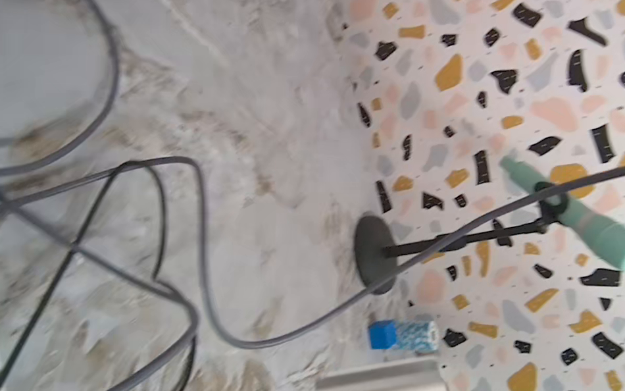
Query: What is the distance between the camera and the point at (479, 376)?
Result: about 0.777 meters
Query: Which one is deeper in the image, the point at (211, 272) or the point at (368, 135)?
Result: the point at (368, 135)
Query: Which is nearest the camera out of the point at (246, 168) and the point at (141, 83)?
Result: the point at (141, 83)
Query: How far from the camera would you say the point at (591, 129) is?
Result: about 0.621 meters
Query: What's the distance to the point at (382, 239) from the camera position?
Result: about 0.699 meters
Query: What distance separates the point at (479, 376) from the point at (368, 135)?
Result: about 0.453 meters
Query: Find the real distance, not the image one, between the point at (591, 129) and the point at (141, 83).
Result: about 0.611 meters
